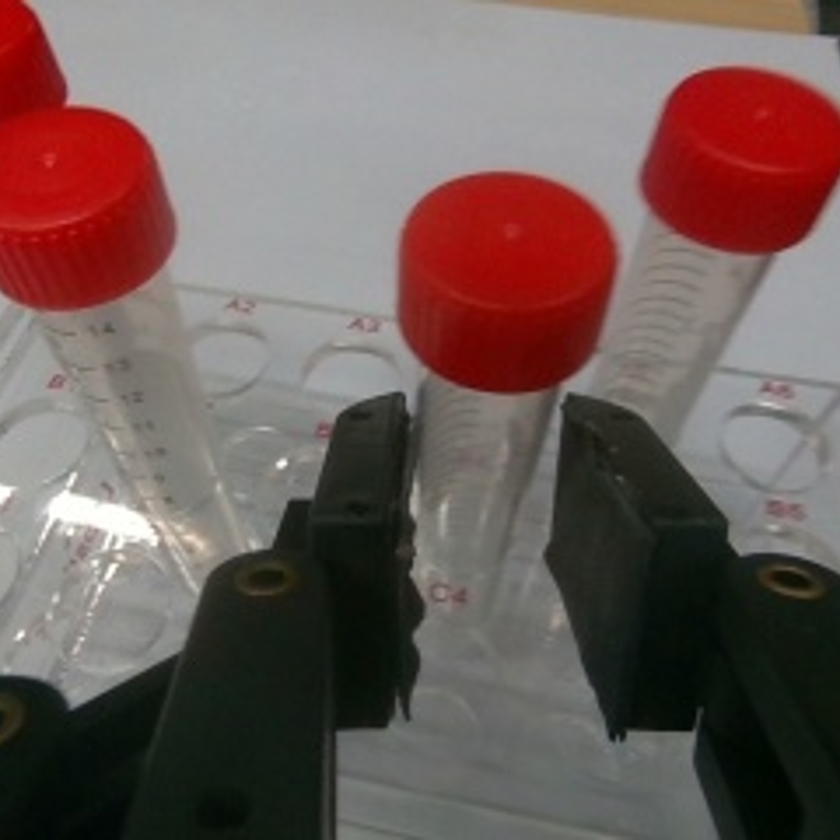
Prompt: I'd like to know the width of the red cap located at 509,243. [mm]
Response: ~16 mm

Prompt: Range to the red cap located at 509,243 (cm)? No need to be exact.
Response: ~6 cm

